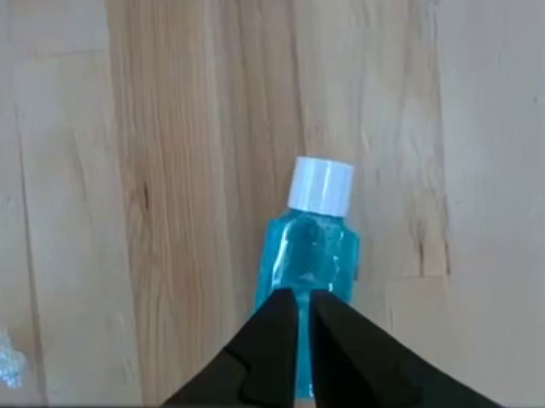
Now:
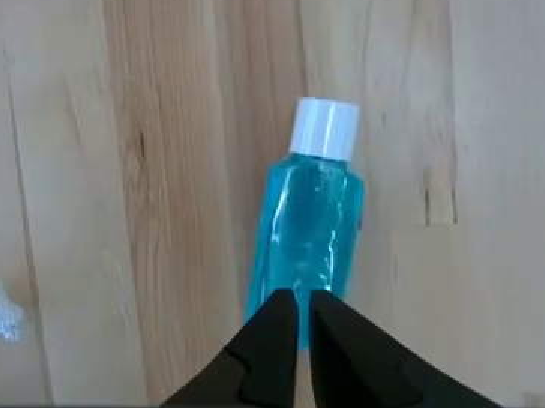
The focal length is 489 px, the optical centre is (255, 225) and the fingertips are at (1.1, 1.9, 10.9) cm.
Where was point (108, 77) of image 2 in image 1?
[115, 132]
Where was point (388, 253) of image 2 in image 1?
[384, 303]
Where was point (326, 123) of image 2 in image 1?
[323, 181]
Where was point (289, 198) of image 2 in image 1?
[287, 251]
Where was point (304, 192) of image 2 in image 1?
[301, 246]
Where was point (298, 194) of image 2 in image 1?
[296, 247]
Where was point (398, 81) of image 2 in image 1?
[391, 142]
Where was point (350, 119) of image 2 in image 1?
[346, 177]
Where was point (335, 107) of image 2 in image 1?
[331, 166]
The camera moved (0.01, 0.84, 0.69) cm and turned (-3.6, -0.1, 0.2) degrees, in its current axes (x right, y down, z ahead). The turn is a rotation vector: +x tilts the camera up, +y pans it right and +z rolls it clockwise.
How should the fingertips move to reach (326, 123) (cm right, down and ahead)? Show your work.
Same point in image 1: (323, 181)
Lens distortion: small
With the camera's turn undone = (323, 181) rotated by (3.6, 0.1, -0.2) degrees = (324, 150)
Shift in y = 150 − 123 = 27 px
Pixels from centre = 150 − 225 = -75 px
Depth = (focal length × move down − pixels from centre × move ahead) / shift = (489 × 0.84 − (-75) × 0.69) / 27 = (410.76 − (-51.75)) / 27 = 462.51 / 27 = 17.1 cm
Right of the camera = (x − centre x) × depth / focal length = (326 − 255) × 17.1 / 489 = 2.5 cm
Down from the camera = (y − centre y) × depth / focal length = (123 − 225) × 17.1 / 489 = -3.6 cm
From the fingertips = (right, down, depth) − fingertips = (2.5, -3.6, 17.1) − (1.1, 1.9, 10.9) = (1.4, -5.5, 6.2) cm
Is that point where the fingertips would close? no
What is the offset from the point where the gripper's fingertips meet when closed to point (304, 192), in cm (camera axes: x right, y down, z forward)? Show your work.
Same point in image 1: (301, 246)
Lens distortion: small
With the camera's turn undone = (301, 246) rotated by (3.6, 0.1, -0.2) degrees = (302, 215)
Shift in y = 215 − 192 = 23 px
Pixels from centre = 215 − 225 = -10 px
Depth = (focal length × move down − pixels from centre × move ahead) / shift = (489 × 0.84 − (-10) × 0.69) / 23 = (410.76 − (-6.9)) / 23 = 417.66 / 23 = 18.2 cm
Right of the camera = (x − centre x) × depth / focal length = (304 − 255) × 18.2 / 489 = 1.8 cm
Down from the camera = (y − centre y) × depth / focal length = (192 − 225) × 18.2 / 489 = -1.2 cm
From the fingertips = (right, down, depth) − fingertips = (1.8, -1.2, 18.2) − (1.1, 1.9, 10.9) = (0.7, -3.1, 7.3) cm
Is that point where the fingertips would close? no
